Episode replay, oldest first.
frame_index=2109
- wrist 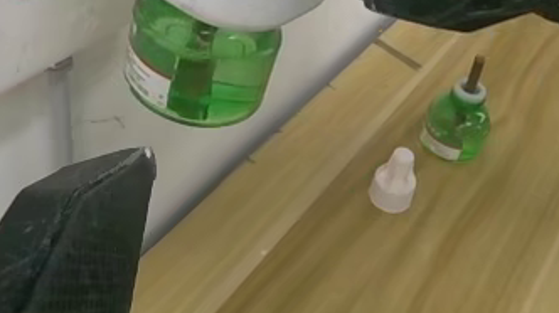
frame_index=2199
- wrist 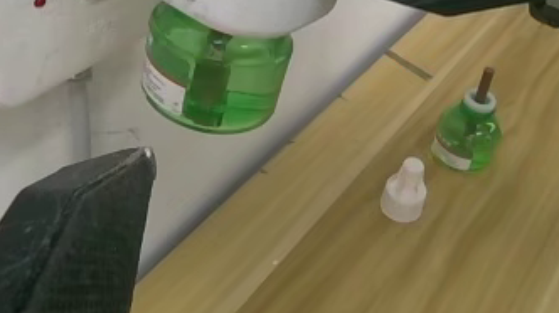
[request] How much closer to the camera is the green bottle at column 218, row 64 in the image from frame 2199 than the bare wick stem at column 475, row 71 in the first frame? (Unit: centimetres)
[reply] 24.6 centimetres
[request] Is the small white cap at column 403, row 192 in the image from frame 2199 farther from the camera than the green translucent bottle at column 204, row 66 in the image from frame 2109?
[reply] yes
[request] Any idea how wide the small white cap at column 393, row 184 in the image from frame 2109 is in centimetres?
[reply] about 2.8 centimetres
